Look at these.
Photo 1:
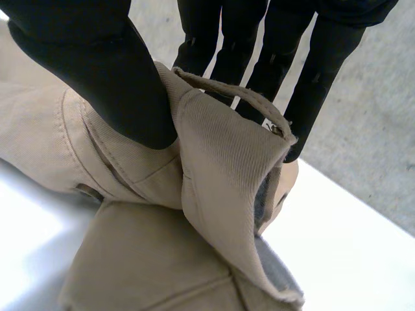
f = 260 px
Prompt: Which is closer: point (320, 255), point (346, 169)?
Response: Point (320, 255)

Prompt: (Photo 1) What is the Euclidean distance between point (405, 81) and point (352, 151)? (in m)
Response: 0.151 meters

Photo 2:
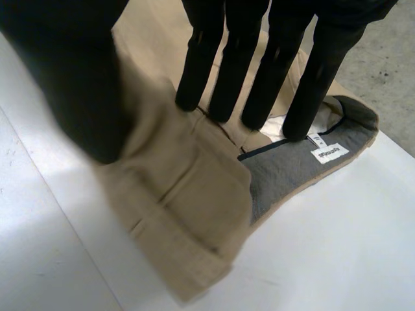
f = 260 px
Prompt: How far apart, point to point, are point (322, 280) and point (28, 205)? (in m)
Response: 0.250 meters

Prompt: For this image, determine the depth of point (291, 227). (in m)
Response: 0.251 meters

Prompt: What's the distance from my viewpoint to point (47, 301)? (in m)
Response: 0.154 meters

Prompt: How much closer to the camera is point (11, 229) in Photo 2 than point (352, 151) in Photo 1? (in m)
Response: 0.345 meters

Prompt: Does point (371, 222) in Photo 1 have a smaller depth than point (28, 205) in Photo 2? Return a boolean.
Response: False

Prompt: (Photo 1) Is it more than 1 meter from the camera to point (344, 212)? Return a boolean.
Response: False

